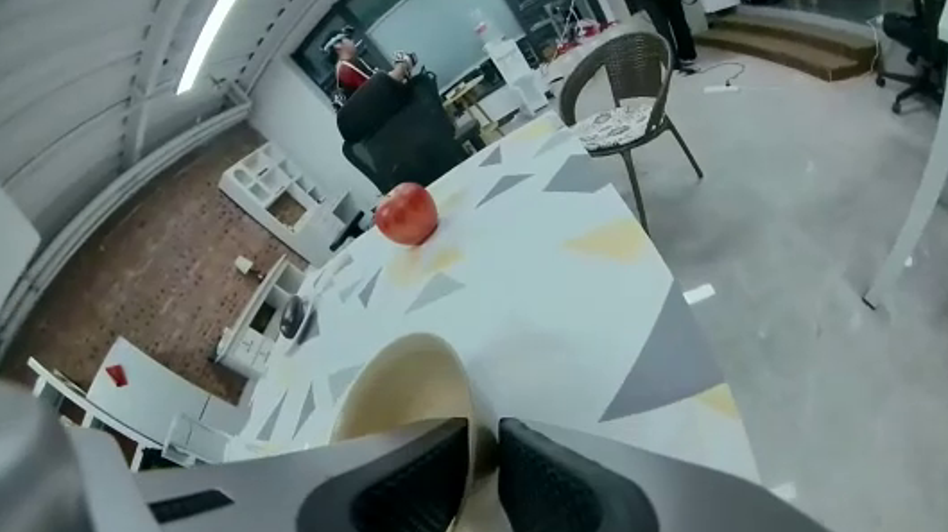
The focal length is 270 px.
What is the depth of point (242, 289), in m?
2.445
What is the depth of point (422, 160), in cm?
108.7
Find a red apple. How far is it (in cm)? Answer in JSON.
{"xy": [409, 214], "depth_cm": 31.1}
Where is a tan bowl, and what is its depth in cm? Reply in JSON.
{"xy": [389, 387], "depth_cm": 15.0}
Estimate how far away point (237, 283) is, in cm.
240.6
